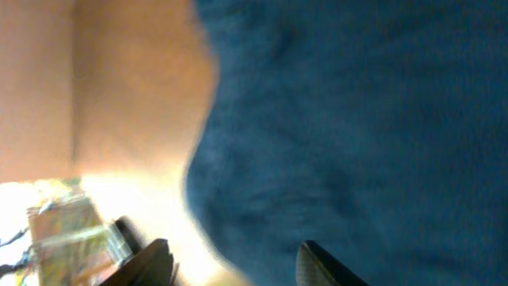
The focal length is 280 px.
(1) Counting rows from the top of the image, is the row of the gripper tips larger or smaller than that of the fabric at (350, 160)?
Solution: Larger
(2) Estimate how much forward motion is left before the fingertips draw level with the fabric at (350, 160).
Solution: Around 2.6 in
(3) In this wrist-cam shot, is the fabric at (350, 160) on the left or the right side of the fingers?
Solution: Right
